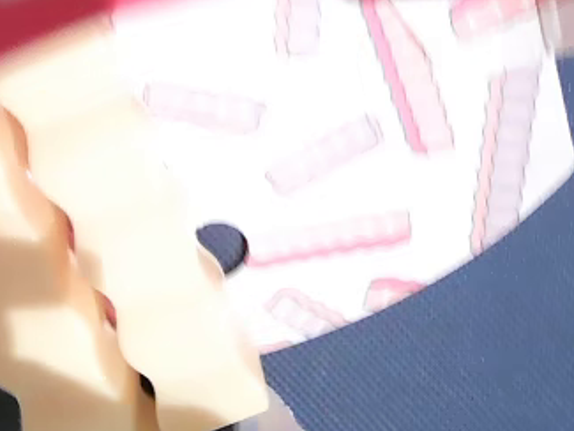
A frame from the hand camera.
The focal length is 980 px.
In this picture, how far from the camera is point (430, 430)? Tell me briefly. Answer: The estimated depth of point (430, 430) from the camera is 13.4 cm.
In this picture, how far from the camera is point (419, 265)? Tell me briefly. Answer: The estimated depth of point (419, 265) from the camera is 12.3 cm.
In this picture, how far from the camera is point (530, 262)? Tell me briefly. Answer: The estimated depth of point (530, 262) from the camera is 12.7 cm.
